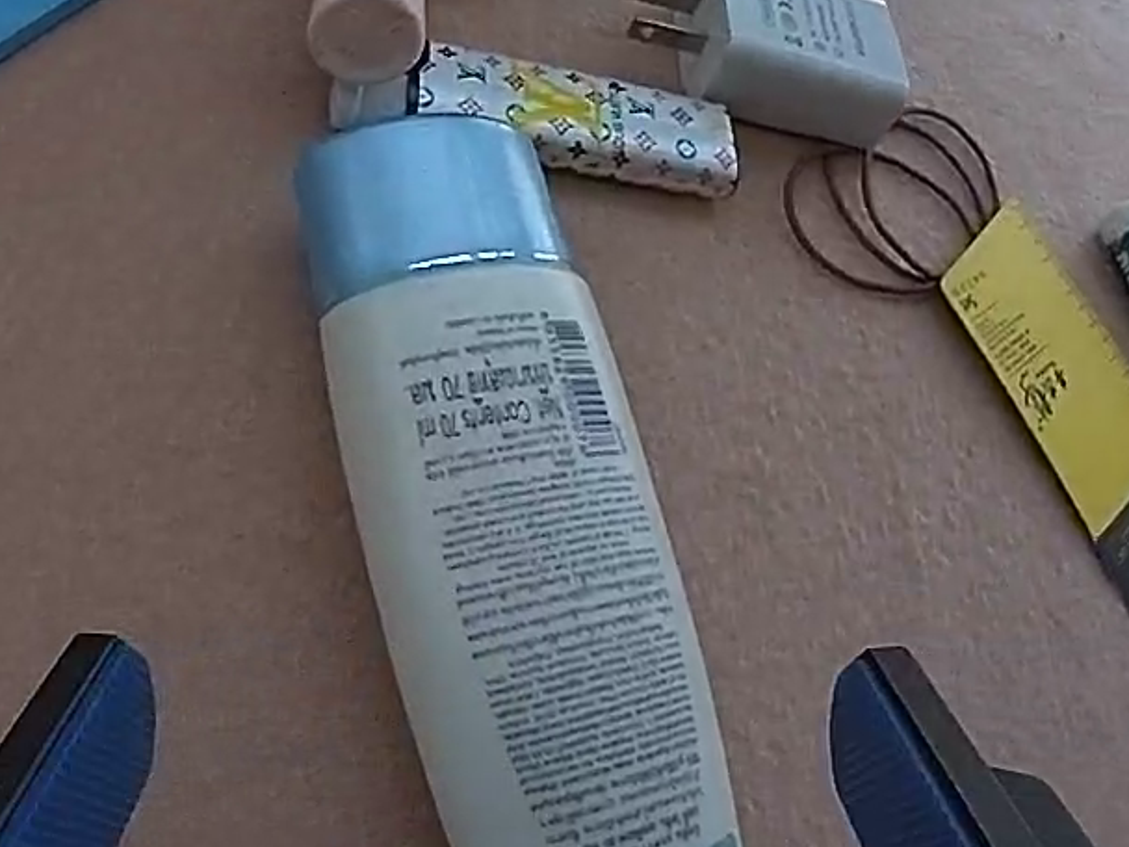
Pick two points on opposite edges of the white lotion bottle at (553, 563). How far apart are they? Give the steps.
Physical size ≈ 4.3 cm
Edges: (380, 613), (665, 532)
Size in pixels = √((665 − 380)² + (613 − 532)²) = 296 px
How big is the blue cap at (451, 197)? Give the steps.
Physical size ≈ 4.0 cm
Edges: (300, 228), (544, 179)
Size in pixels = √((544 − 300)² + (228 − 179)²) = 249 px
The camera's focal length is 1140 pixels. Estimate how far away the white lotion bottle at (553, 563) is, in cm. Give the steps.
Distance = focal length × physical size ÷ size in pixels = 1140 × 4.3 ÷ 296 = 16.6 cm
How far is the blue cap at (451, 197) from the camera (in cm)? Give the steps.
Distance = focal length × physical size ÷ size in pixels = 1140 × 4.0 ÷ 249 = 18.3 cm
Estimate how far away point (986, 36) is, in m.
0.300
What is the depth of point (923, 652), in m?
0.201
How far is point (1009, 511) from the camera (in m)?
0.223
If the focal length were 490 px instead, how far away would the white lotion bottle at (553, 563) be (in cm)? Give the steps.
Distance = focal length × physical size ÷ size in pixels = 490 × 4.3 ÷ 296 = 7.1 cm
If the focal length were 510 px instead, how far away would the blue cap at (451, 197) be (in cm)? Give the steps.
Distance = focal length × physical size ÷ size in pixels = 510 × 4.0 ÷ 249 = 8.2 cm
